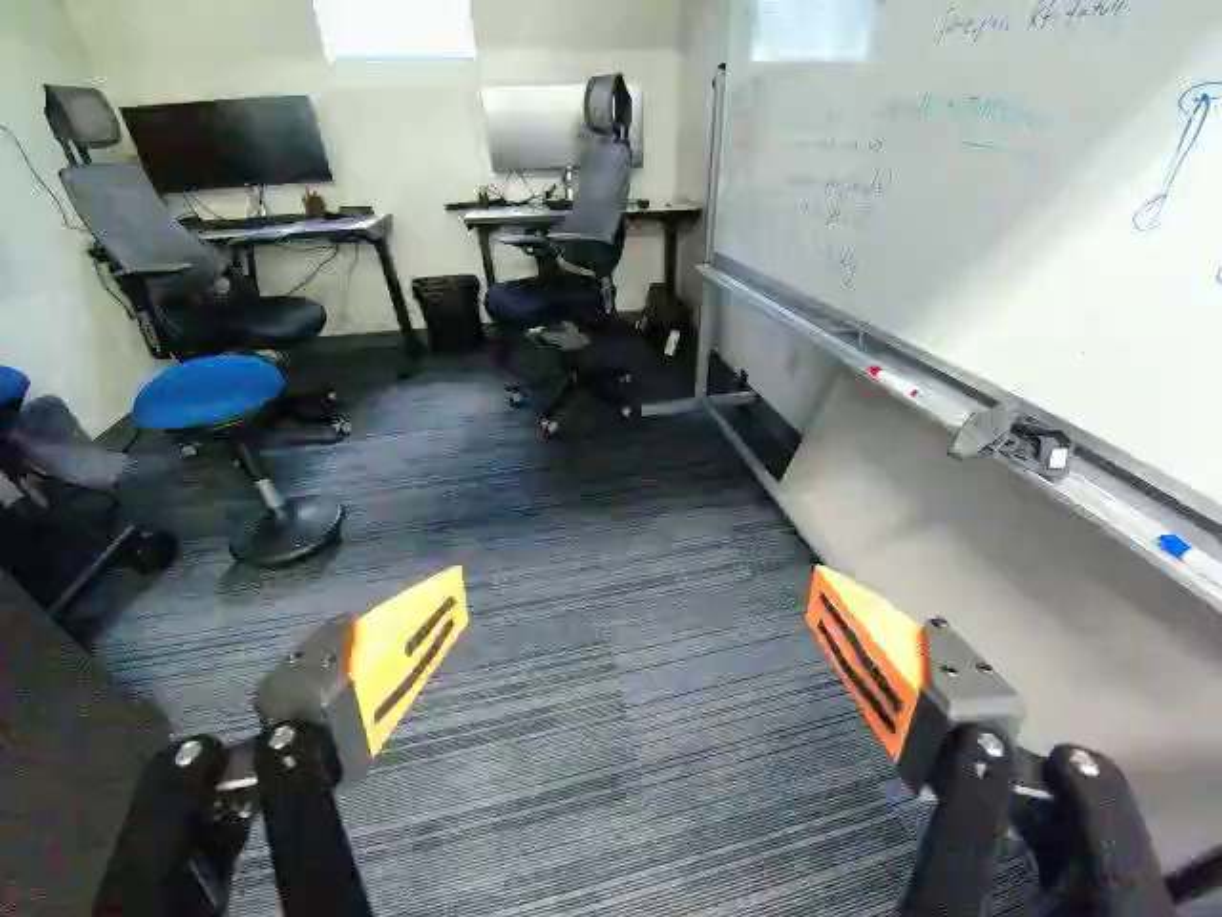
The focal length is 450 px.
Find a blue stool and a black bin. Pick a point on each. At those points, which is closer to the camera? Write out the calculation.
Blue stool: pixel (210, 396), depth ~ 110.5 cm
Black bin: pixel (447, 300), depth ~ 264.7 cm
Depths: 110.5 < 264.7
Closer to the camera: blue stool
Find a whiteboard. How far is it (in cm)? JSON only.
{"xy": [986, 176], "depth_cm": 69.1}
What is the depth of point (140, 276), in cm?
141.7
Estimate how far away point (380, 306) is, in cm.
282.3
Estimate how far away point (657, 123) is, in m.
2.595
